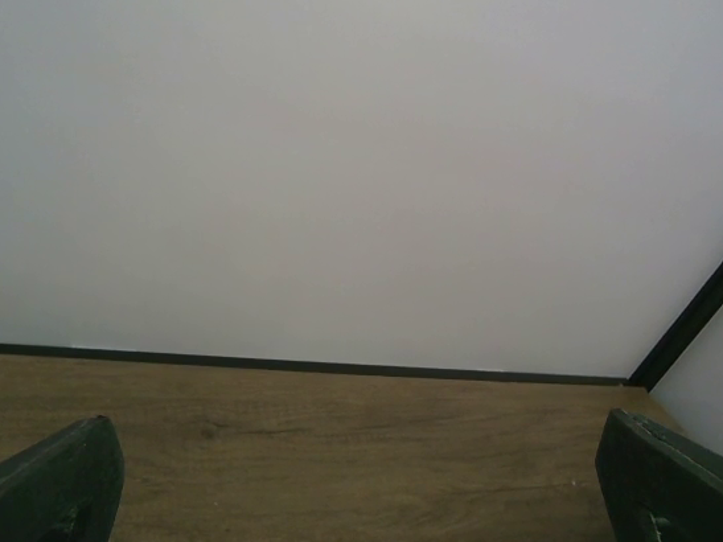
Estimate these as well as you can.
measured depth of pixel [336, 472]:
51.9 cm.
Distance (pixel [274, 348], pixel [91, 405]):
21.6 cm.
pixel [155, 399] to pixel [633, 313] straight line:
71.6 cm.
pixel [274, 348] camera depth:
64.0 cm.
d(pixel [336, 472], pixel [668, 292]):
61.9 cm.
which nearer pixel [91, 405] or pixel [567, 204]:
Pixel [91, 405].
